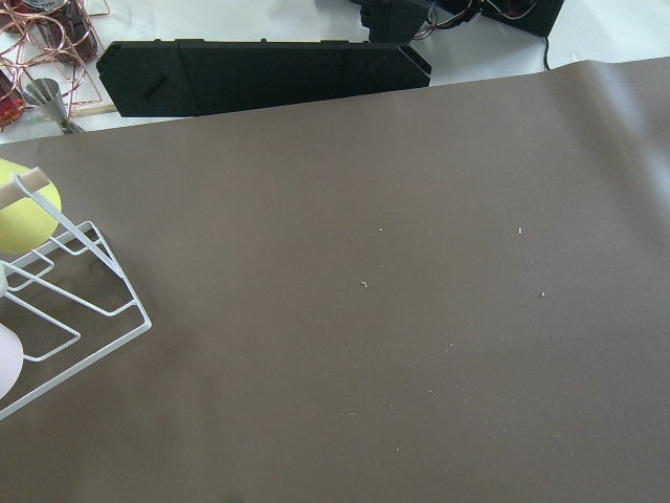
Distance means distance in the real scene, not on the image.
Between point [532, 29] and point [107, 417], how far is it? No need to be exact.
~78cm

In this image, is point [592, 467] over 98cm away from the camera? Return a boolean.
false

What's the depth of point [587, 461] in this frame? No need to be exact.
~43cm

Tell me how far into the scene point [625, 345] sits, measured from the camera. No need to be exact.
~47cm

